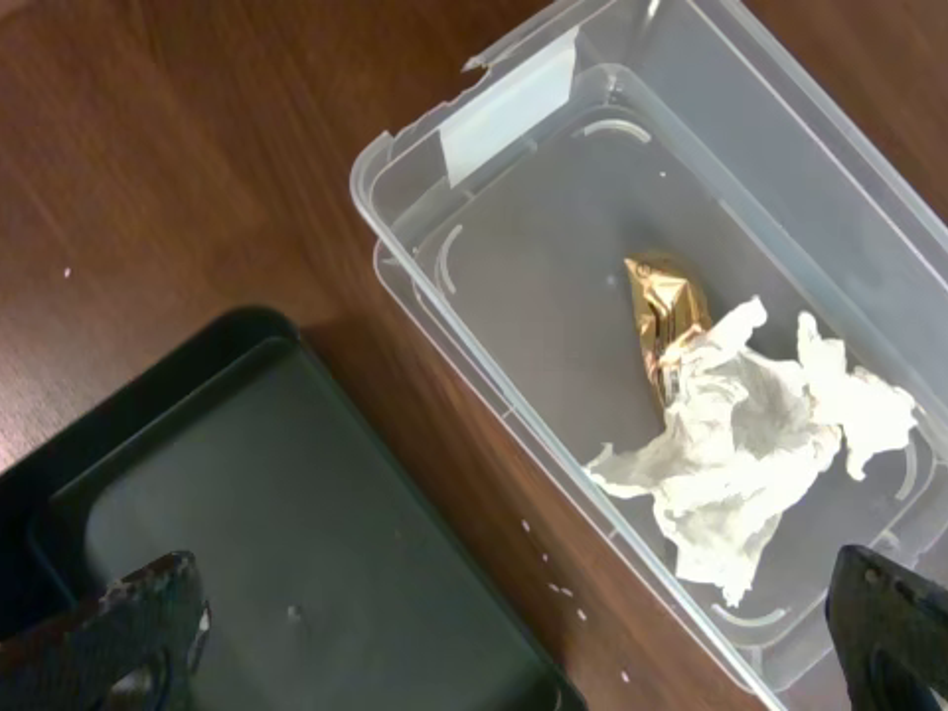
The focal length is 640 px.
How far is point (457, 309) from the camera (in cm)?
35.6
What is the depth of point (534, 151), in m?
0.369
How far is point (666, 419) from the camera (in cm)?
31.8
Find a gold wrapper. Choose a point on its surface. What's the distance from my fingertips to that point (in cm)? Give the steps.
Where the fingertips would meet: at (517, 584), depth ≈ 9.5 cm
Gold wrapper: at (668, 299), depth ≈ 33.3 cm
Forward = object depth − fingertip depth = 33.3 − 9.5 = 23.8 cm
Right of the fingertips ≈ 7.6 cm
Down from the fingertips ≈ -6.4 cm
Straight-line distance = √(forward² + right² + down²) = √(23.8² + 7.6² + (-6.4)²) = 25.8 cm
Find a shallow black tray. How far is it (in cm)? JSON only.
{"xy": [230, 465], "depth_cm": 33.6}
